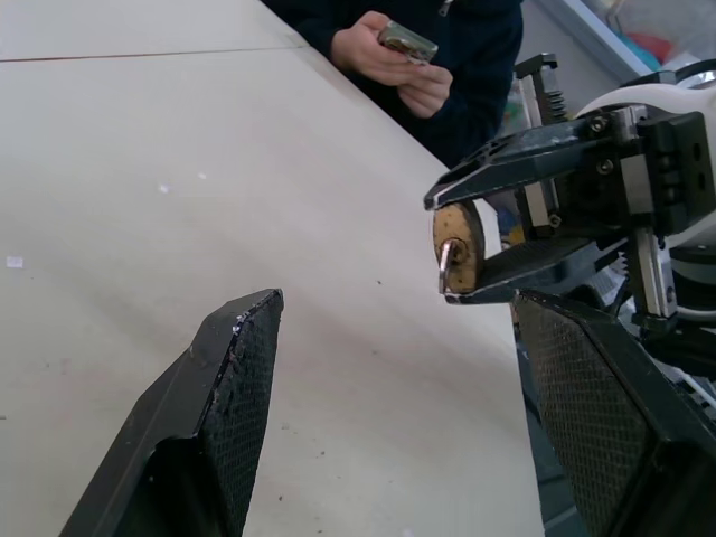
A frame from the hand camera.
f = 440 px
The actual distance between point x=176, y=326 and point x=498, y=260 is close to 13.1 cm.
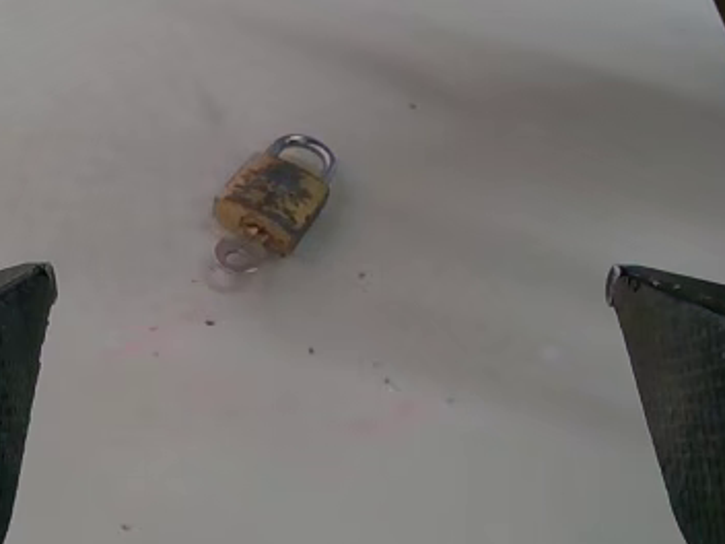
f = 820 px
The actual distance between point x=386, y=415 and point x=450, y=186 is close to 8.4 cm.
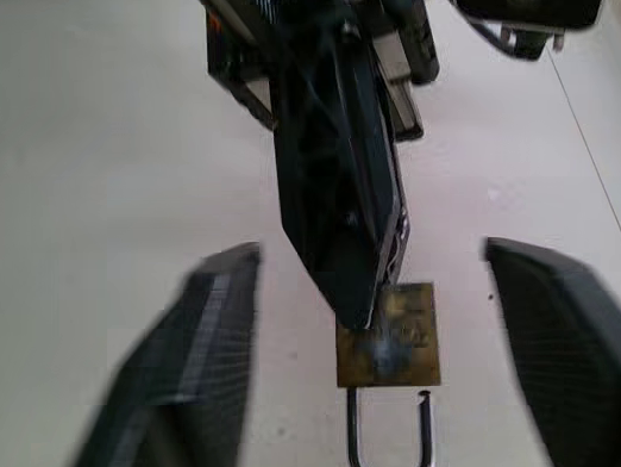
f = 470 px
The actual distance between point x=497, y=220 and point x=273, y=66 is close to 17.8 cm.
